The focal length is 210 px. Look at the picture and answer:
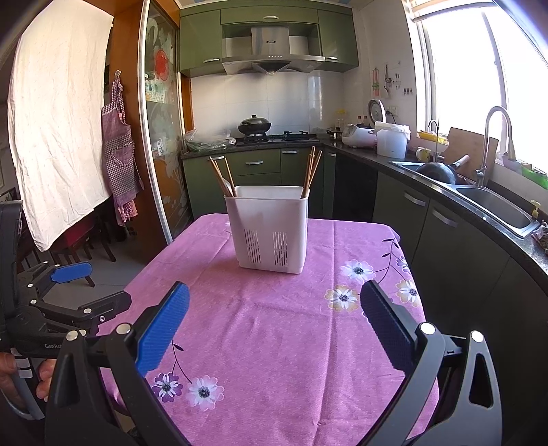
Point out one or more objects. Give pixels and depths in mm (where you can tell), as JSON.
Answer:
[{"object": "tap", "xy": [481, 178]}, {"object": "wok", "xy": [254, 124], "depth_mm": 1746}]

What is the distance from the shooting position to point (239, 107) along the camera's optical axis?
197.9 centimetres

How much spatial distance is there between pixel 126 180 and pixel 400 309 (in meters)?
1.487

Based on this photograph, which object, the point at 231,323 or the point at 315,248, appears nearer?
the point at 231,323

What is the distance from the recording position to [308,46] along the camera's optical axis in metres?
1.673

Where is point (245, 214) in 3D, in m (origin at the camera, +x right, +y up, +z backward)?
(-0.047, 0.021, -0.359)

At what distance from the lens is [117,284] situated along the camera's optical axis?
1.347 meters

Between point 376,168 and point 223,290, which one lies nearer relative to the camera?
point 223,290

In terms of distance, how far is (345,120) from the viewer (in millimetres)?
2071

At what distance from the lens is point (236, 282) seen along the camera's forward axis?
39.1 cm

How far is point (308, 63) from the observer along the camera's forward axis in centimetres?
153.4

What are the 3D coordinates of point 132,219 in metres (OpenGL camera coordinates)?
(-1.063, 0.052, -1.354)

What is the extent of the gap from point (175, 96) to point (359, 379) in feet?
7.056

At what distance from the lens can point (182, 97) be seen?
1.649m

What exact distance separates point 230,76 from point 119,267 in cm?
221.2

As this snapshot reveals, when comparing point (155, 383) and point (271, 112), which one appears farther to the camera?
point (271, 112)

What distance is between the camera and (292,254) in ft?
1.244

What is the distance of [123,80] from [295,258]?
1522 millimetres
